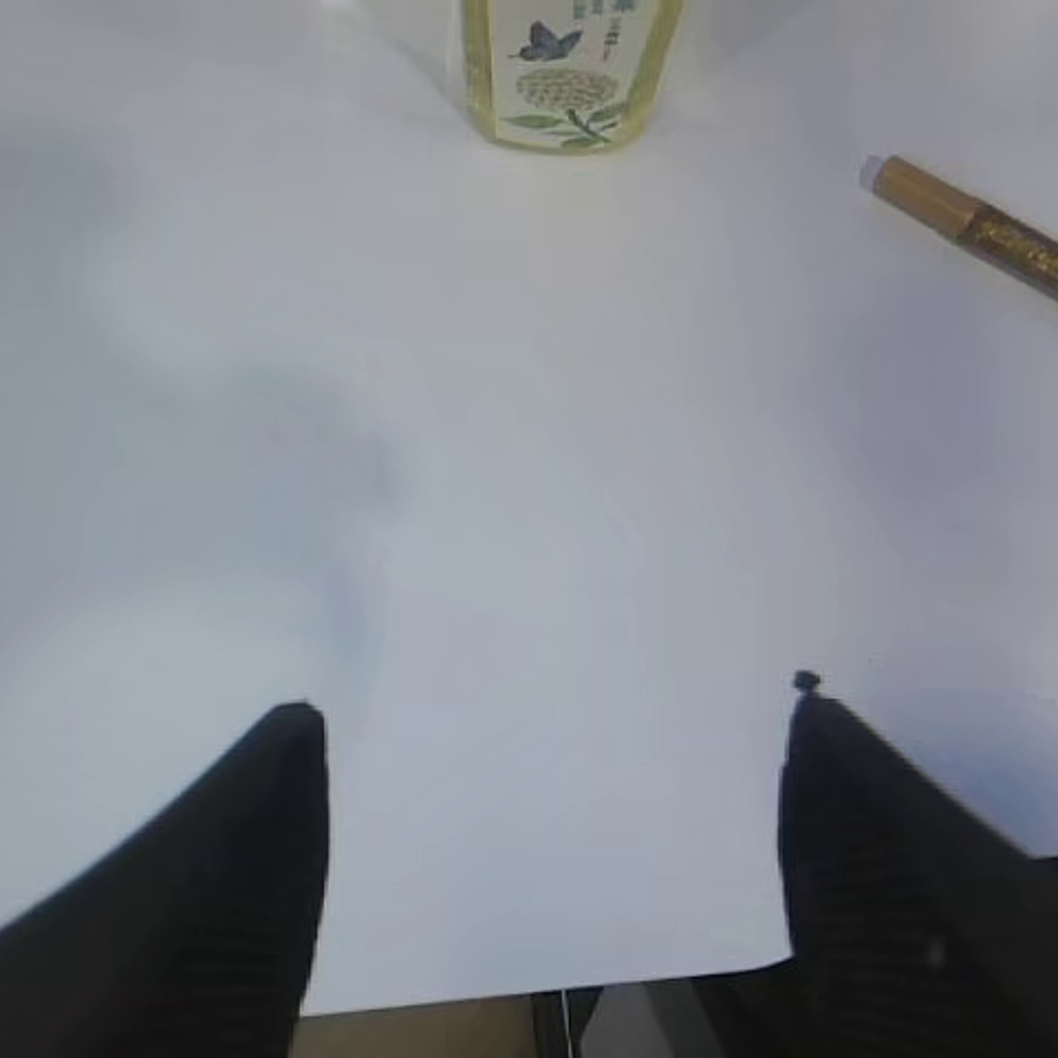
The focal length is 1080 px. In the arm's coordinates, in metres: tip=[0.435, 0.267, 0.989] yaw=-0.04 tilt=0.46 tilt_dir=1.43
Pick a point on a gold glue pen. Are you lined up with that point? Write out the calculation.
Gold glue pen: pixel (1052, 265)
Going straight down, the gripper lands at: (510, 659)
Gap right in the picture ≈ 0.173 m
Gap up in the picture ≈ 0.127 m
Picture right, in the arm's axes = (cos(yaw), sin(yaw)) = (cos(-0.04), sin(-0.04)) = (0.999, -0.040)
Picture up, in the arm's axes = (-sin(yaw), cos(yaw)) = (0.040, 0.999)
Move = gap right × picture right + gap up × picture up = 0.173 × (0.999, -0.040) + 0.127 × (0.040, 0.999) = (0.178, 0.120) m
Target = tip + move = (0.435, 0.267) + (0.178, 0.120) = (0.613, 0.387) m
Distance to move = √(0.178² + 0.120²) = 0.215 m
Lined up (within 0.02 m)? 0.215 ≥ 0.02, so no
